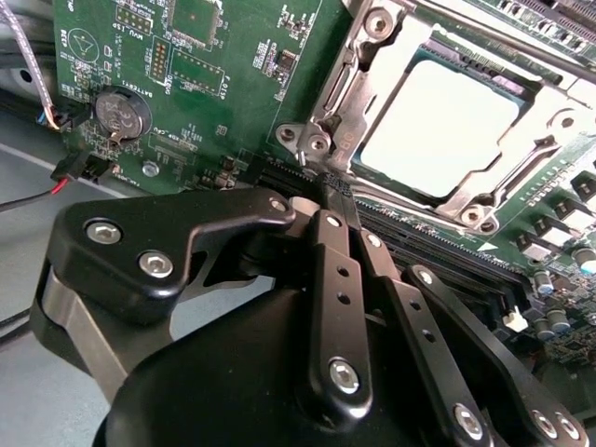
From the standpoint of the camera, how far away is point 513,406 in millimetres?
81

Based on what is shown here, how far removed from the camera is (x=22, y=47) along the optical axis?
122mm

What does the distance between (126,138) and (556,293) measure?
21.1 centimetres

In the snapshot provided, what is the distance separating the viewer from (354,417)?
0.06 m

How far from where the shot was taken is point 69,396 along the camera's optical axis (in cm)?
12.1

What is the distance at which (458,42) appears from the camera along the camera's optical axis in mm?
113

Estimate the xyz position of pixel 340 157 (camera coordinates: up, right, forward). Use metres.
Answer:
(0.024, 0.017, 0.142)

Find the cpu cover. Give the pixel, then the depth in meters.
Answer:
(456, 191), 0.142 meters

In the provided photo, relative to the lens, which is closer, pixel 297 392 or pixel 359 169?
pixel 297 392

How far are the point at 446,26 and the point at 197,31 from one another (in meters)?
0.08

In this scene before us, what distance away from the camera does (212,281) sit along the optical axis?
10.6cm

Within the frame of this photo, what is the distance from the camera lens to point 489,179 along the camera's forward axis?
0.14 metres

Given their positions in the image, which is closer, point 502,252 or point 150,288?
point 150,288

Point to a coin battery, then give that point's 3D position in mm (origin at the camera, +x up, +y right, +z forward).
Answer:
(124,112), at (44, -70, 148)

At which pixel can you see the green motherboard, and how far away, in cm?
[215,56], 13.3 cm

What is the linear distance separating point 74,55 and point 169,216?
0.336 ft

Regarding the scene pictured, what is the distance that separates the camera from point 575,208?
0.14 meters

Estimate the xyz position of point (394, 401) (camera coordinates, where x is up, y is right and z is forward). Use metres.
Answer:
(-0.035, 0.019, 0.072)

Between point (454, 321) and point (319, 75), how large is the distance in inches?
3.62

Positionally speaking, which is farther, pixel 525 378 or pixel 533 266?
pixel 533 266

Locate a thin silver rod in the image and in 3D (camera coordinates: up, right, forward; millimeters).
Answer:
[523, 48], at (53, 69, 112)
